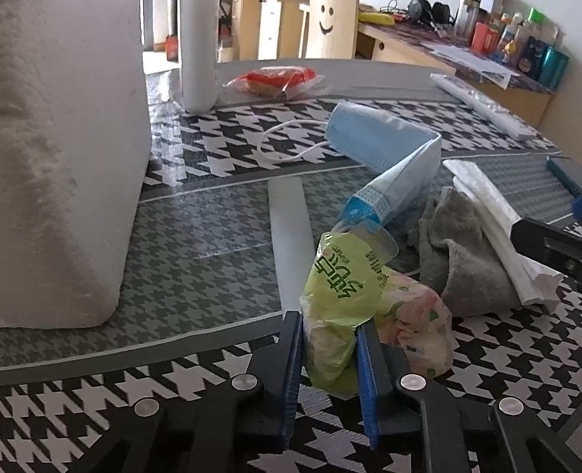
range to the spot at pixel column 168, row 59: 272.9 cm
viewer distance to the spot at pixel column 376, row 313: 11.4 cm
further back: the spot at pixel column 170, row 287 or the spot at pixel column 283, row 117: The spot at pixel column 283, row 117
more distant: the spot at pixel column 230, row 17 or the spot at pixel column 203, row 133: The spot at pixel column 230, row 17
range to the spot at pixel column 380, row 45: 83.5 cm
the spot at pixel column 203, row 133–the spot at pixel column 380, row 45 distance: 82.3 cm
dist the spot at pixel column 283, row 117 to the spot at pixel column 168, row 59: 318.8 cm
